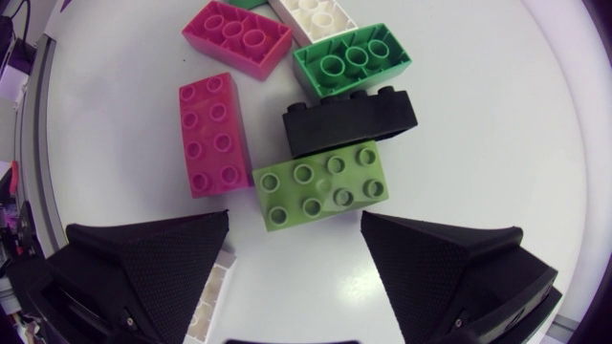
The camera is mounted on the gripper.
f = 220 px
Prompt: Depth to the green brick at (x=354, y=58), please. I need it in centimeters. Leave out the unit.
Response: 11.2

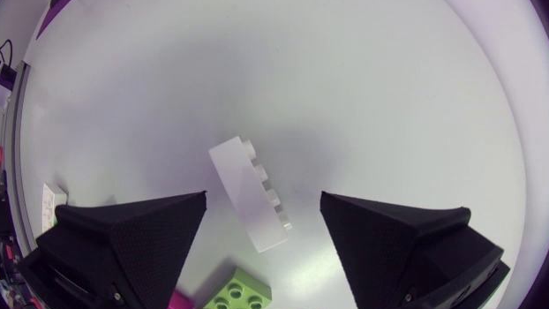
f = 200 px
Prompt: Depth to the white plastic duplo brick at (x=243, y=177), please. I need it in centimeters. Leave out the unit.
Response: 10.6

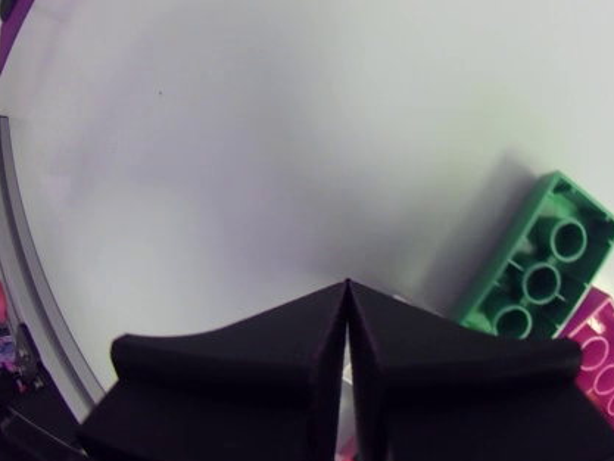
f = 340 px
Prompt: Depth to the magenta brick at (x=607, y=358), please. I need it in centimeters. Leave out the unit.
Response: 7.6

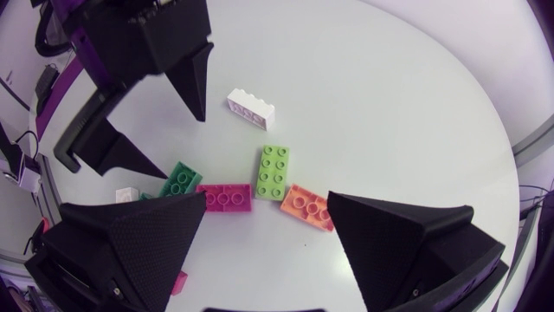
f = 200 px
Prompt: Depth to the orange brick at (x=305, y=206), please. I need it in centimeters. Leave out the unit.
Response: 20.4

